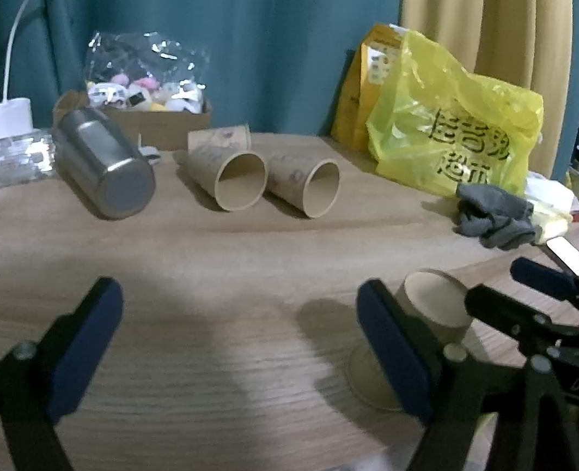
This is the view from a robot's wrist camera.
Q1. The spot at 428,85 or the cup at 435,306: which one is farther away from the camera?
A1. the spot at 428,85

Q2. If I'm looking through this camera, how far away is the spot at 448,147? Write numbers in words.
A2. twenty-one inches

Q3. Which is farther out, the spot at 496,164 or the spot at 99,395?
A3. the spot at 496,164

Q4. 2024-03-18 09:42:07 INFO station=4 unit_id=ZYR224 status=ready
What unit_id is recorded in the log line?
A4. The unit_id recorded is ZYR224.

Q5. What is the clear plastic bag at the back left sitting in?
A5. A small cardboard box

Q6. How far from the camera would you say the spot at 113,28 is? Write numbers in words.
A6. seventeen inches

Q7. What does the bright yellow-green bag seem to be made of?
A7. Thin plastic

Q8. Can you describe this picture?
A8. A dark gripper reaches over a wooden table holding several cups, a grey cylinder, yellow bags and other small items, with curtains behind.

